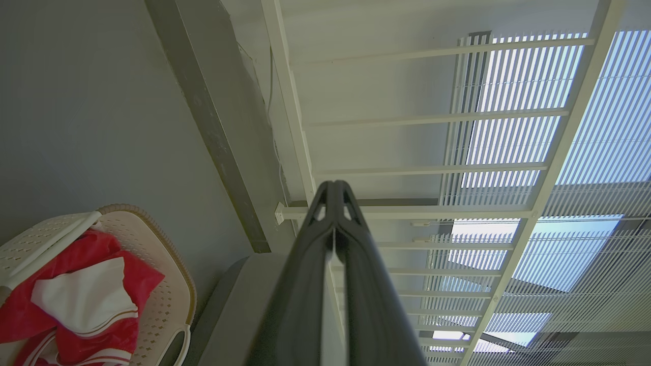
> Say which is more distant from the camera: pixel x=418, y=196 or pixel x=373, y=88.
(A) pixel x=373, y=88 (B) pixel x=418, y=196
B
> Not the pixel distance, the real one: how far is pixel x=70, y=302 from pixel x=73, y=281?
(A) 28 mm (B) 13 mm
A
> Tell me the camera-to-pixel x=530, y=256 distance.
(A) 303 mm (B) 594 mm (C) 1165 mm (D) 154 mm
C
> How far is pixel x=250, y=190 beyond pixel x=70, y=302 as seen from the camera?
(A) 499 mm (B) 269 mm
A
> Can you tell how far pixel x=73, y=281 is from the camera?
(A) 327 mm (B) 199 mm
A
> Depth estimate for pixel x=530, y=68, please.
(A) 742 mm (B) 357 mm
A
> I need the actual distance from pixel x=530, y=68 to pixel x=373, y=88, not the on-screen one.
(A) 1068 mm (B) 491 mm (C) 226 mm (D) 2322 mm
B
